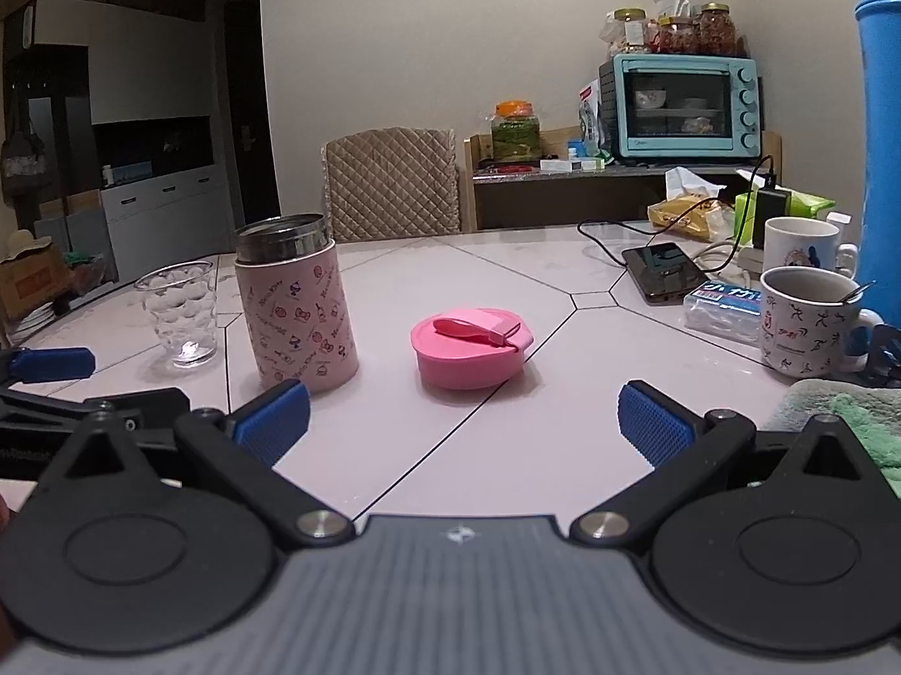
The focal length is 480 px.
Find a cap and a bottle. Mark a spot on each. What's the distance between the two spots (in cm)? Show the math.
Cap: at (471, 345), depth ≈ 34.3 cm
Bottle: at (296, 302), depth ≈ 33.3 cm
Difference in the image plane ≈ 13.0 cm
Depth difference = 34.3 - 33.3 = 1.0 cm
Straight-line distance = √(difference in the image plane² + depth difference²) = √(13.0² + 1.0²) = 13.0 cm
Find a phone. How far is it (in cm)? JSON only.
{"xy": [665, 272], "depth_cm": 50.2}
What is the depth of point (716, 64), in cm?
110.3
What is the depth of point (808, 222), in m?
0.401
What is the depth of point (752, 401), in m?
0.279
